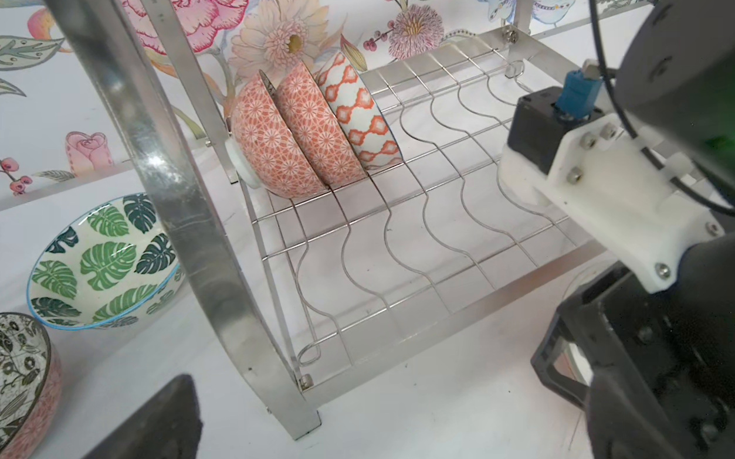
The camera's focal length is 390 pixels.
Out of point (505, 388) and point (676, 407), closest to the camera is point (676, 407).
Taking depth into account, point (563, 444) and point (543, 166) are 19.2 cm apart.
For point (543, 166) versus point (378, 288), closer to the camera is point (543, 166).
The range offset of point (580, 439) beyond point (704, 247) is 13.4 cm.
